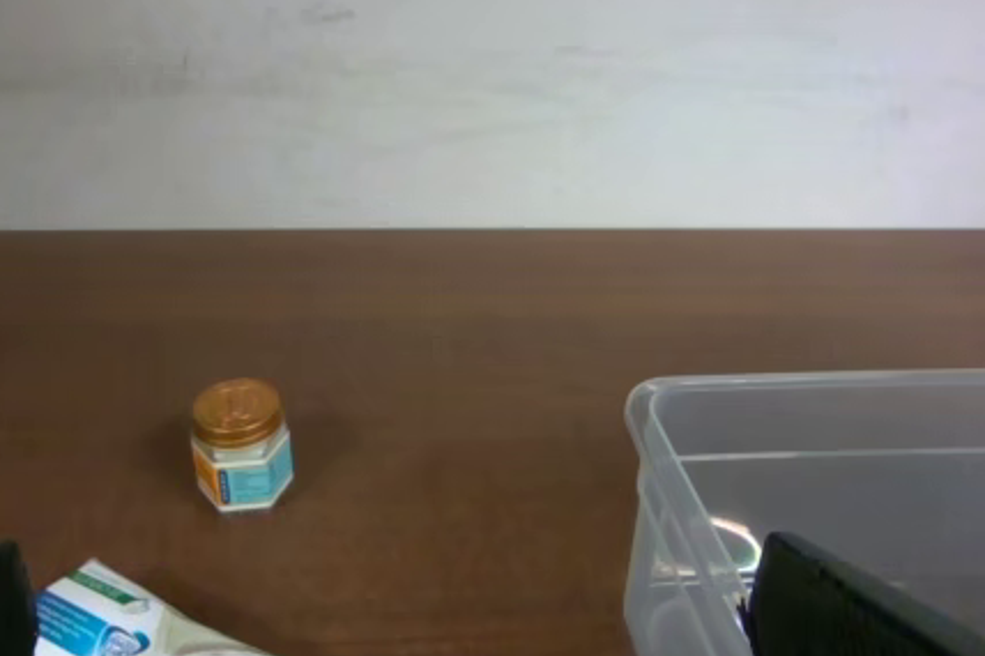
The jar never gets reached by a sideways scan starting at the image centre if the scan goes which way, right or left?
right
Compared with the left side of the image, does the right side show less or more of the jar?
less
